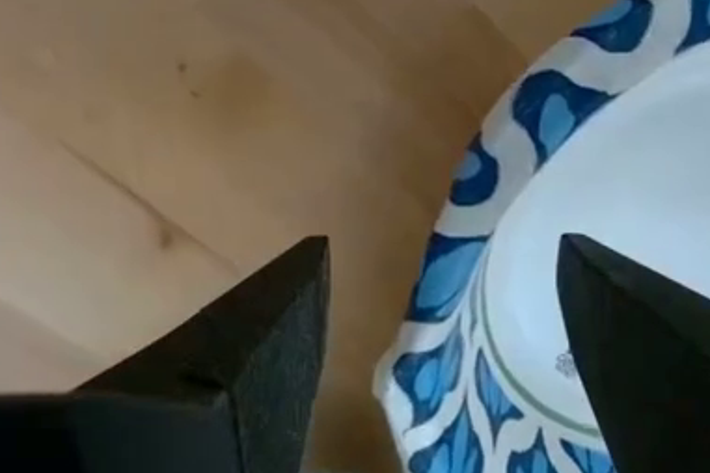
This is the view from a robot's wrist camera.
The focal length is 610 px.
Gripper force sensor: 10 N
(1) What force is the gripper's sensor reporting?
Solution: 10 N
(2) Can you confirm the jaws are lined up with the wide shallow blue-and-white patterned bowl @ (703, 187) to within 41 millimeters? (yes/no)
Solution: no
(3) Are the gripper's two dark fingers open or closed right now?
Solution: Open
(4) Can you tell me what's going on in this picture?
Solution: Two dark gripper fingers are held over a pale wooden surface and a white dish with a blue-and-white patterned rim.
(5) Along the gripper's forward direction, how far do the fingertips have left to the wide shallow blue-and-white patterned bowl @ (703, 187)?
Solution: 61 millimeters forward.
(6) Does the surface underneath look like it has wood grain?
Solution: Yes, it has visible wood grain and a few darker marks.
